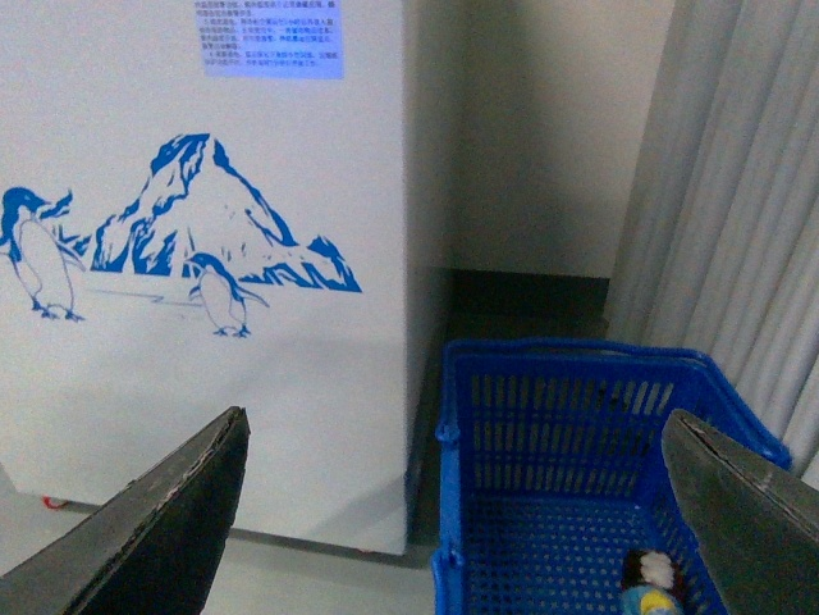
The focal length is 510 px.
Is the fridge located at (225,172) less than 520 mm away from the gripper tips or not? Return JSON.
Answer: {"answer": true}
